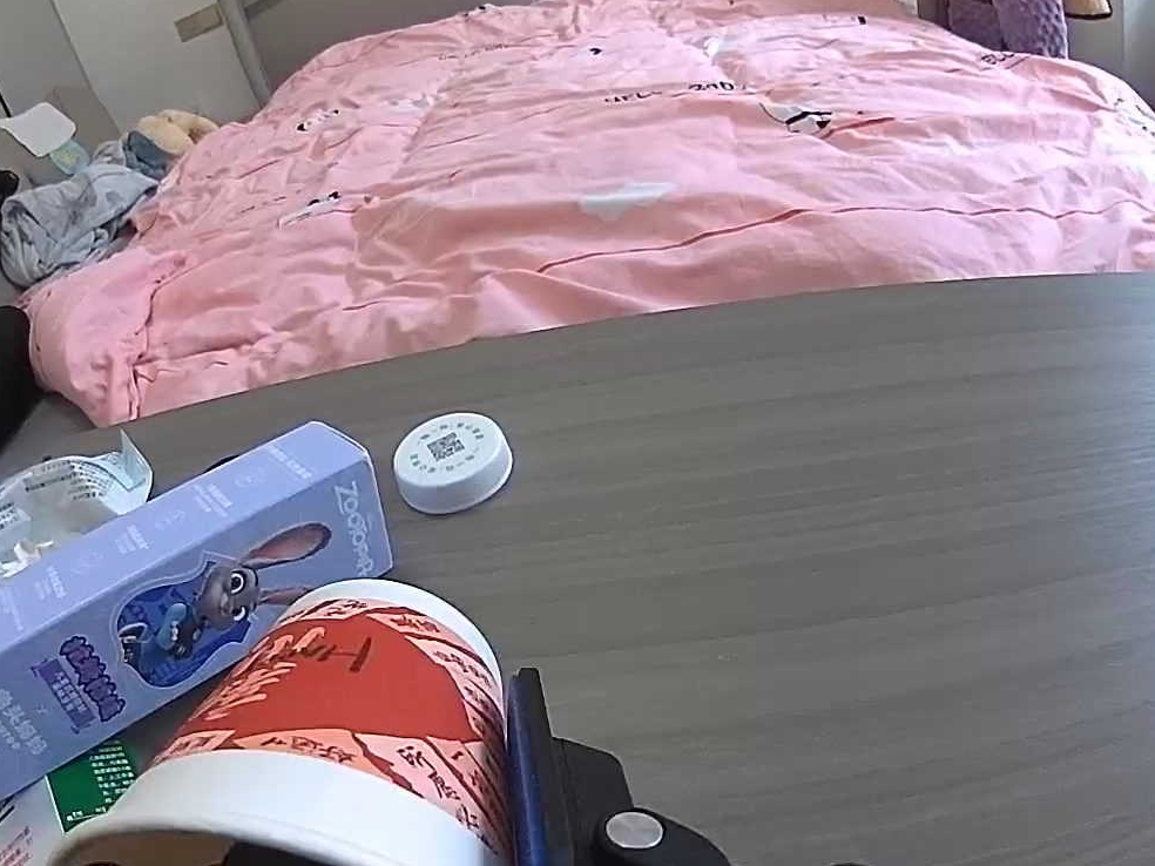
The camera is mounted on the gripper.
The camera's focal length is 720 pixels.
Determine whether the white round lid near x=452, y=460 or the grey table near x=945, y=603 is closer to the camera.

grey table

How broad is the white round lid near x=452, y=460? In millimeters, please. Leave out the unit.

39

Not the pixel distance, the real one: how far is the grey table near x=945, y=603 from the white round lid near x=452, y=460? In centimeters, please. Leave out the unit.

15.7

